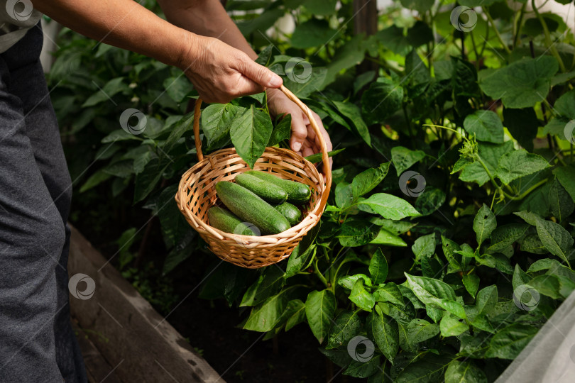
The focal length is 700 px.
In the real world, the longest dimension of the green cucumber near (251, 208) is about 0.129 metres.
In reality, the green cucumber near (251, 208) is 0.042 metres wide.
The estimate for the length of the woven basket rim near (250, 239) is 0.217 metres.
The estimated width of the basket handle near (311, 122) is 0.205 metres.
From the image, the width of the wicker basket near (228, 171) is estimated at 0.245 metres.
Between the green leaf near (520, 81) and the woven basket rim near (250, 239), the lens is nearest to the woven basket rim.
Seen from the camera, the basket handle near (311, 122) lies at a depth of 1.046 metres.
